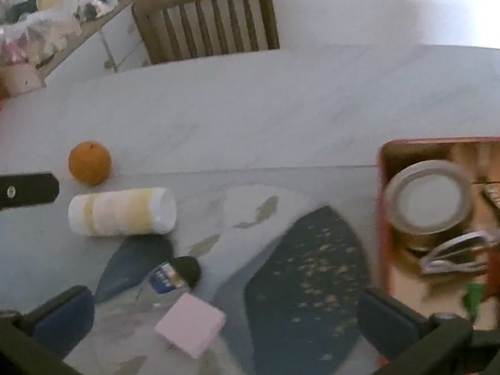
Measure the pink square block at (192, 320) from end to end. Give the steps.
True span ≈ 4.2 cm
Opposite edges: (175, 345), (207, 302)
Span in the image = √((207 - 175)² + (345 - 302)²) = 54 px
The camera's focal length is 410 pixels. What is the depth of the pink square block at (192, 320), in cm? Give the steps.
Depth = focal length × true span / span in the image = 410 × 4.2 / 54 = 31.9 cm
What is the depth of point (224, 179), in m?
0.43
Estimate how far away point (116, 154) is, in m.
0.53
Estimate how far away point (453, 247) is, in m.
0.26
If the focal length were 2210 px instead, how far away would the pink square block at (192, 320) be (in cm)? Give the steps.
Depth = focal length × true span / span in the image = 2210 × 4.2 / 54 = 171.9 cm
